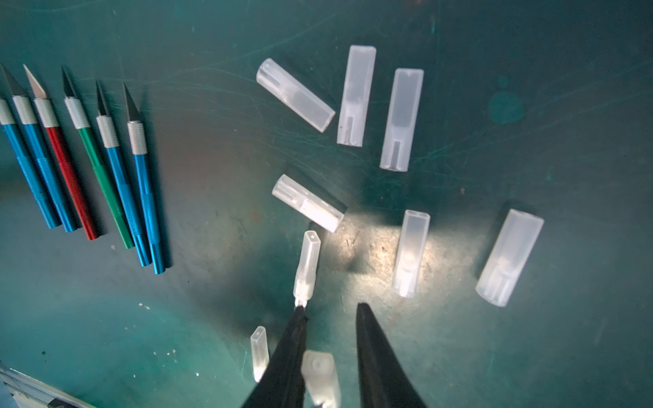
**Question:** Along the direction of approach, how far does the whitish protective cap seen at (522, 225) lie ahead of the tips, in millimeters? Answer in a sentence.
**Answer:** The approach-axis offset between the TCP and the whitish protective cap seen at (522, 225) is 21 mm.

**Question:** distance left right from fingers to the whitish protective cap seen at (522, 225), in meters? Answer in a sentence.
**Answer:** Laterally, the whitish protective cap seen at (522, 225) lies away from the gripper tips by 0.084 m to the right.

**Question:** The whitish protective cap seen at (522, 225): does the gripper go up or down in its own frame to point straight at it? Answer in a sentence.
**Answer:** To aim directly at the whitish protective cap seen at (522, 225), the end effector must shift, in its own frame, up.

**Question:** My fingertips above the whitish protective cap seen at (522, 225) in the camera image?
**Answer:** No.

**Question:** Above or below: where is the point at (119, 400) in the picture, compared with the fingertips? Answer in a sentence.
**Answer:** In the picture, the point at (119, 400) is below the fingertips.

